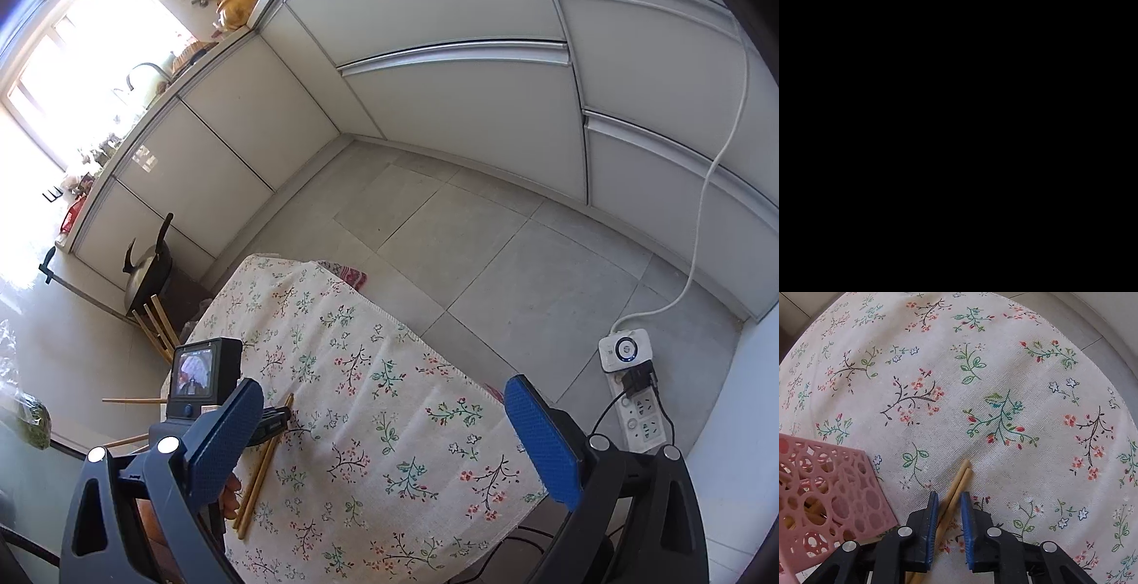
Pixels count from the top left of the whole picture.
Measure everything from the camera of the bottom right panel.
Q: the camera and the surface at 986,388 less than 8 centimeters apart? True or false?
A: false
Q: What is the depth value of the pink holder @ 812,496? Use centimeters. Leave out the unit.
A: 6.2
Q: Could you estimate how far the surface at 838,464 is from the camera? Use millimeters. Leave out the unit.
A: 96
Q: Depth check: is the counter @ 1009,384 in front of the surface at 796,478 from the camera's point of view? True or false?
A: false
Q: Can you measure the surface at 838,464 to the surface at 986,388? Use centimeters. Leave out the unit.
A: 11.8
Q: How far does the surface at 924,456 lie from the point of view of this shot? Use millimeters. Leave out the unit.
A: 132
